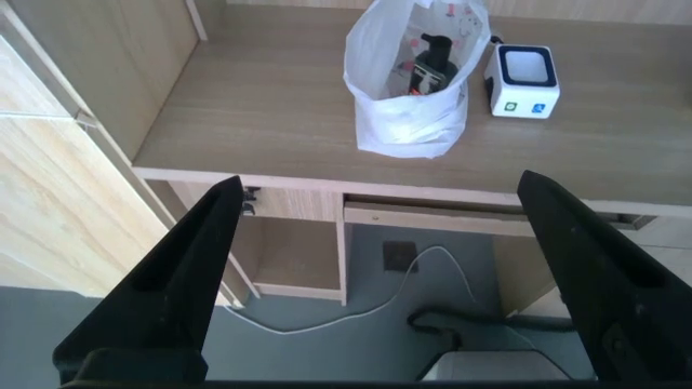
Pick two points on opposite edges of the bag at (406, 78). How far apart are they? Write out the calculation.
Real span ≈ 16.5 cm
Opposite edges: (344, 78), (466, 78)
Apparent span = 466 - 344 = 122 px
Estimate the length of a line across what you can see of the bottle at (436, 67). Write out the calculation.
Real span ≈ 5.7 cm
Opposite edges: (415, 62), (455, 72)
Apparent span = sqrt((455 - 415)^2 + (72 - 62)^2) = 41 px
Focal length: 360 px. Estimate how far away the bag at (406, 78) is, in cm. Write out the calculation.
Distance = focal length * real span / apparent span = 360 * 16.5 / 122 = 48.7 cm
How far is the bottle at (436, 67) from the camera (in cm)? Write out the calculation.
Distance = focal length * real span / apparent span = 360 * 5.7 / 41 = 50.0 cm
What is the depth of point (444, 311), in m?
1.081
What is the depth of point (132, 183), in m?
0.541
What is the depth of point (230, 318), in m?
1.082
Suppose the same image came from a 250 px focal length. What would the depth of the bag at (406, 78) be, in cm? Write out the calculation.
Distance = focal length * real span / apparent span = 250 * 16.5 / 122 = 33.8 cm
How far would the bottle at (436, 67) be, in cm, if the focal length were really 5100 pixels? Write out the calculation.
Distance = focal length * real span / apparent span = 5100 * 5.7 / 41 = 709.0 cm
